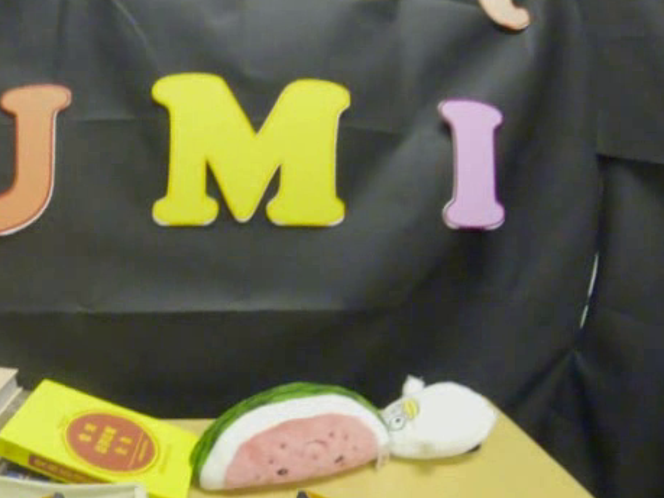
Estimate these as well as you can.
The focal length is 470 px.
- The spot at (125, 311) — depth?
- around 74.2 centimeters
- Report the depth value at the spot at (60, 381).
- around 71.1 centimeters
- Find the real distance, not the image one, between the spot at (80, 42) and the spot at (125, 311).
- around 56.5 centimeters
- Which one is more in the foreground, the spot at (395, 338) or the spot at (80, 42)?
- the spot at (80, 42)
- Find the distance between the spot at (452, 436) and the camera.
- around 64.1 centimeters
